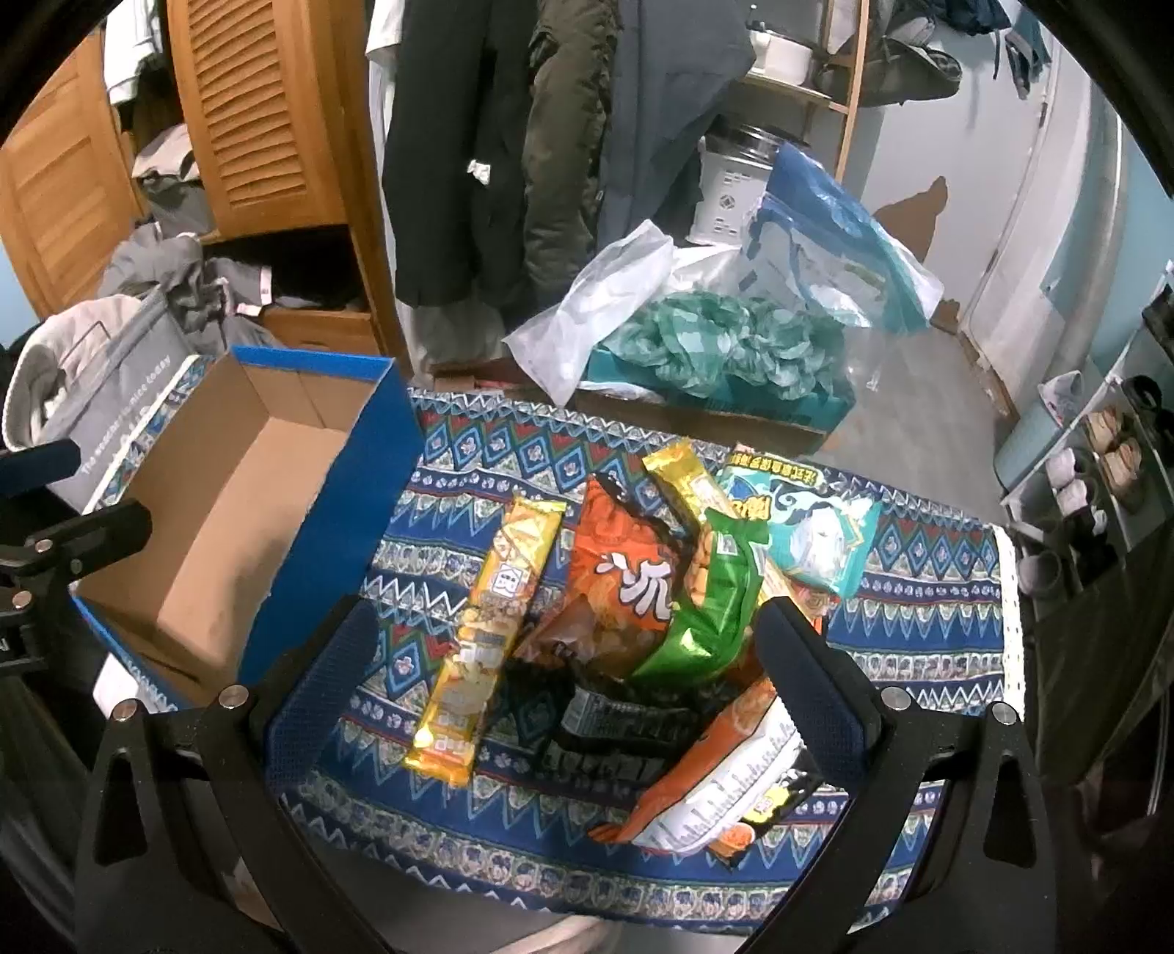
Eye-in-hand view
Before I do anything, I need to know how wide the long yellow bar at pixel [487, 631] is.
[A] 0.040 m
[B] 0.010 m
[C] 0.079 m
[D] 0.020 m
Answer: [A]
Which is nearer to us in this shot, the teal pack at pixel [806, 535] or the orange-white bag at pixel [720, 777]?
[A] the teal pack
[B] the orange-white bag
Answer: [B]
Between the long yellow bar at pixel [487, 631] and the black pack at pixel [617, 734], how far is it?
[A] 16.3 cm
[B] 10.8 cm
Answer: [B]
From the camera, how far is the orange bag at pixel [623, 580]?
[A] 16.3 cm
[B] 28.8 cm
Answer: [B]
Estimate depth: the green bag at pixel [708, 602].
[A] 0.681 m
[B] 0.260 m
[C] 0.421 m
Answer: [B]
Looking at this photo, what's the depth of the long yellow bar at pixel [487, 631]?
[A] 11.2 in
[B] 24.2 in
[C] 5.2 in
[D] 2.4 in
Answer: [A]
